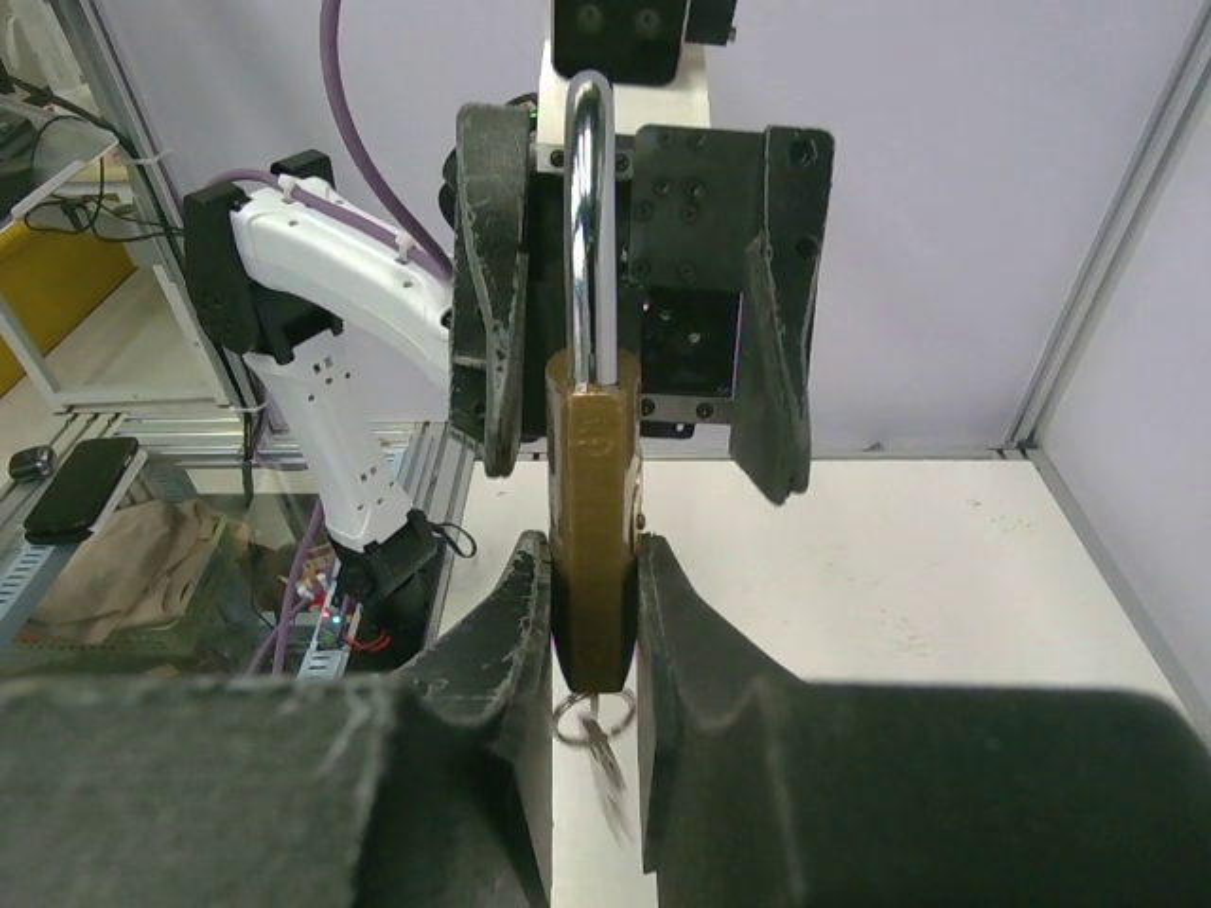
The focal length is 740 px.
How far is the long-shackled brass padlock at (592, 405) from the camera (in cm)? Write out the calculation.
Real size ≈ 10.1 cm
Endpoints: (586, 72), (598, 693)
Size in the image = sqrt((598 - 586)^2 + (693 - 72)^2) = 621 px
Depth = focal length * real size / size in the image = 740 * 10.1 / 621 = 12.0 cm
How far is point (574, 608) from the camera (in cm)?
12.1
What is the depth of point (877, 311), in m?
0.87
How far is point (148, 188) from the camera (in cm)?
75.4
